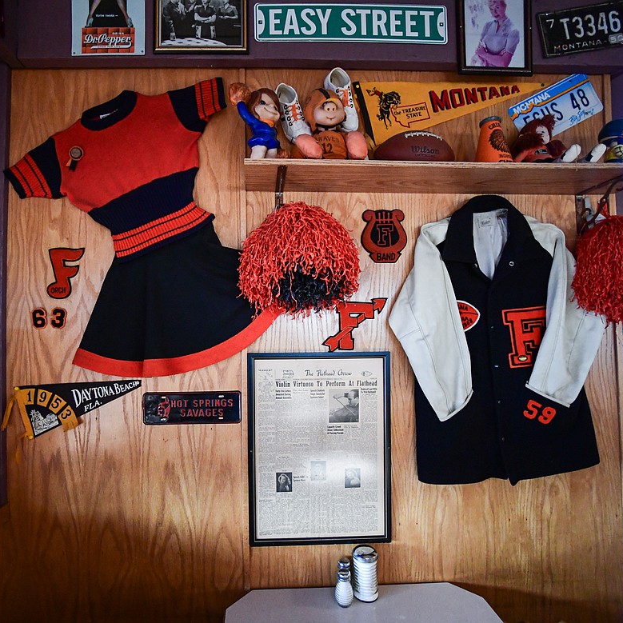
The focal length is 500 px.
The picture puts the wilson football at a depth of 1.6 meters.
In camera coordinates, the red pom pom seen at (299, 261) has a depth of 1.5 meters.
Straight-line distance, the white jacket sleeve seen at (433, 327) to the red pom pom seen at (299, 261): 0.5 meters.
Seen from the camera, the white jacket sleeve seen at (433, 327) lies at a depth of 1.7 meters.
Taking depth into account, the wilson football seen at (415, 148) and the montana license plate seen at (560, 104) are 0.7 meters apart.
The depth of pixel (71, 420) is 1.7 meters.
